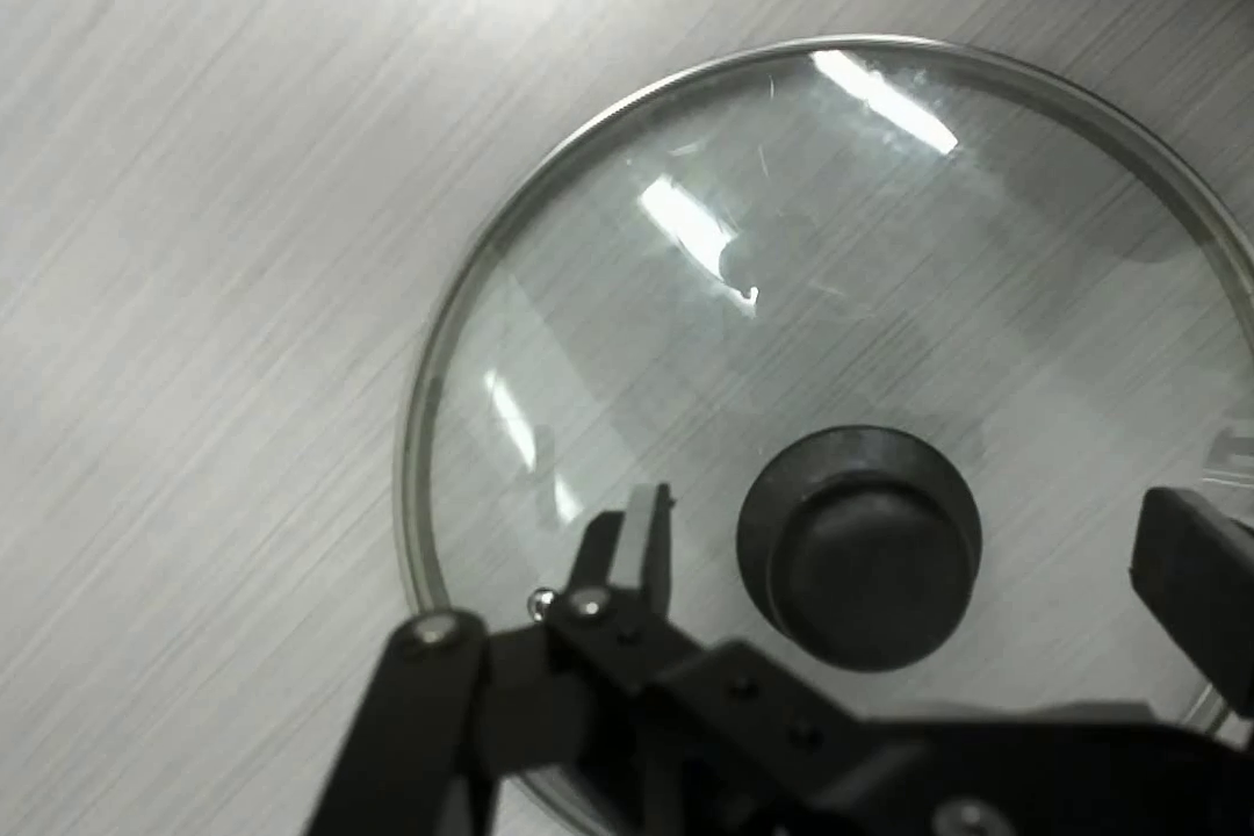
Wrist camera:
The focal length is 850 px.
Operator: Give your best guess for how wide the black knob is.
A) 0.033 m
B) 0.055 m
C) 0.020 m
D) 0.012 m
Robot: B
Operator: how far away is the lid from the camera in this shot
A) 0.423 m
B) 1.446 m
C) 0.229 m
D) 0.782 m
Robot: C
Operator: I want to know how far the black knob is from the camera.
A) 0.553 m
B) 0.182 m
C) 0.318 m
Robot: B
